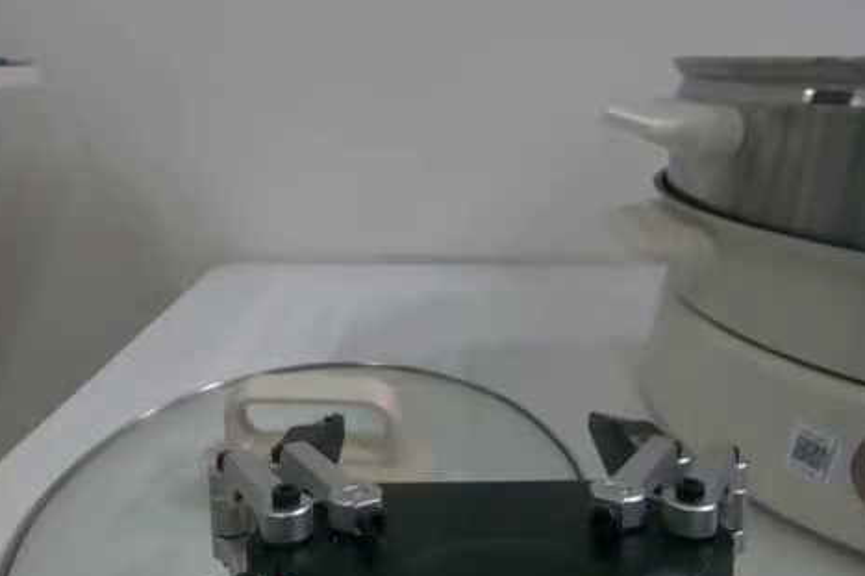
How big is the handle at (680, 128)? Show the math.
Real size ~ 6.9 cm
Edges: (609, 119), (741, 137)
Size in pixels = sqrt((741 - 609)**2 + (137 - 119)**2) = 133 px
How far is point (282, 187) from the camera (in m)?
0.665
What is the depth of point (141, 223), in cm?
68.1
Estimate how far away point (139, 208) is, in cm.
67.5
